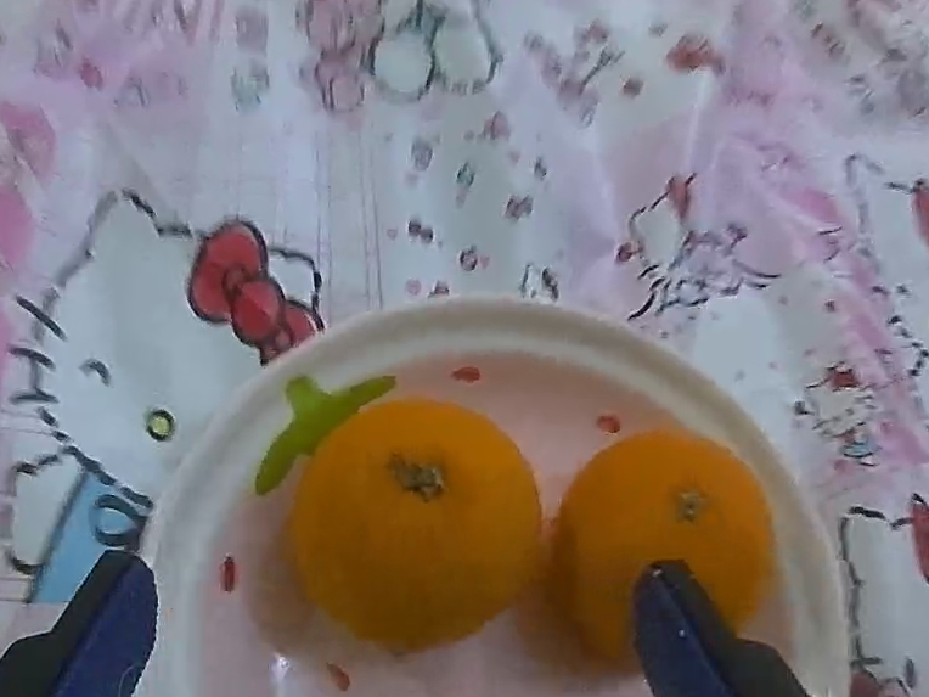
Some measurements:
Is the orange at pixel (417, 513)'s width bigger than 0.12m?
no
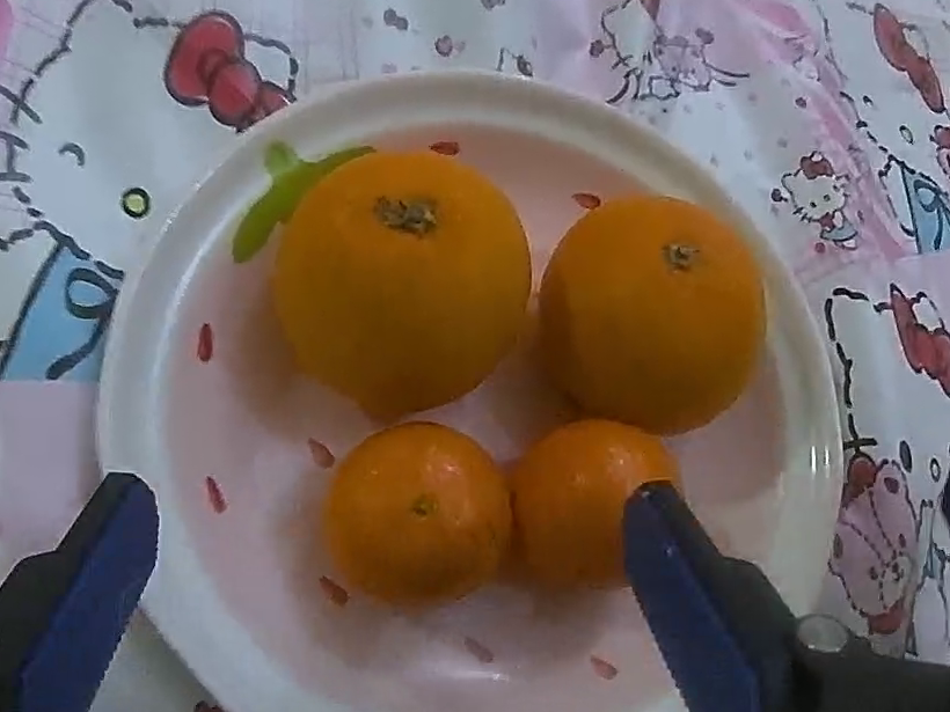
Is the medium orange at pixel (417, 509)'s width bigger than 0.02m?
yes
